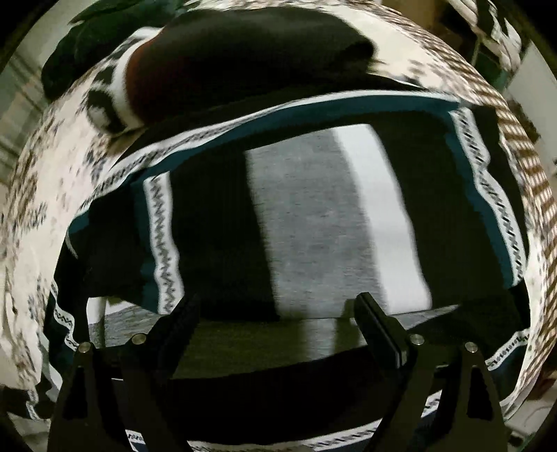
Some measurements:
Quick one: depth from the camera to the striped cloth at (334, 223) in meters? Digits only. 0.149
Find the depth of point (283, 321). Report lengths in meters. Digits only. 0.147
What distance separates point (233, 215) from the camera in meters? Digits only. 0.161
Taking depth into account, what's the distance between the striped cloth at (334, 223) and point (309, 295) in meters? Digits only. 0.054
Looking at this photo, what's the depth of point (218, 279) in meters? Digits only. 0.154
